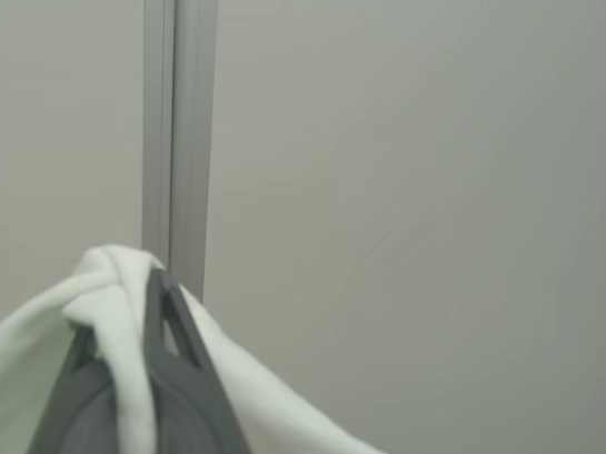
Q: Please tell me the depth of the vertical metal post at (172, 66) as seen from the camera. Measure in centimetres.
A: 46.4 cm
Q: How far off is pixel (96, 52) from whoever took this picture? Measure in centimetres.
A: 43.9 cm
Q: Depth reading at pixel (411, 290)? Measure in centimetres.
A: 63.0 cm
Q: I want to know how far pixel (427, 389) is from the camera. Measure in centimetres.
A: 67.4 cm
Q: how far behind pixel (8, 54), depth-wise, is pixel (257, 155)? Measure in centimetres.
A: 10.3 cm
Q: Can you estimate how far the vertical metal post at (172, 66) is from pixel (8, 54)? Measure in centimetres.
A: 13.8 cm
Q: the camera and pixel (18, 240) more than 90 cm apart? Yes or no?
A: no
